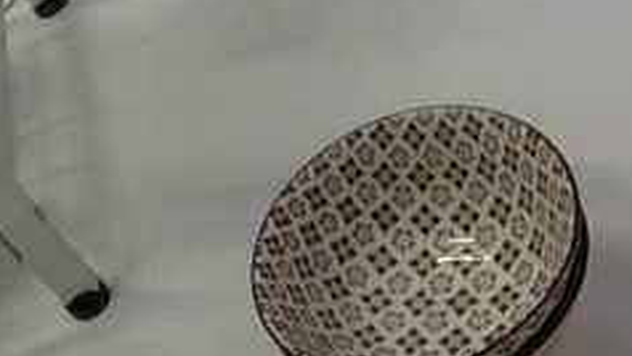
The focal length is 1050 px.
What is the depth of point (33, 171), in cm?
60.0
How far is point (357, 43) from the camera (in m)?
0.54
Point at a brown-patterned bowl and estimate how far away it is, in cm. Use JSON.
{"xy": [420, 243], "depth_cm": 41.7}
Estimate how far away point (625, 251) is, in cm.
40.8
